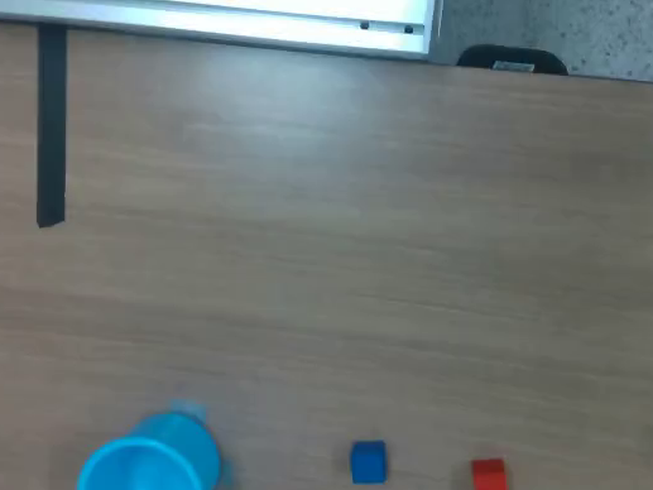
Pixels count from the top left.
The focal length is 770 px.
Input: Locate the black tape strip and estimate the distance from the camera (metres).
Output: [51, 125], 0.619 meters
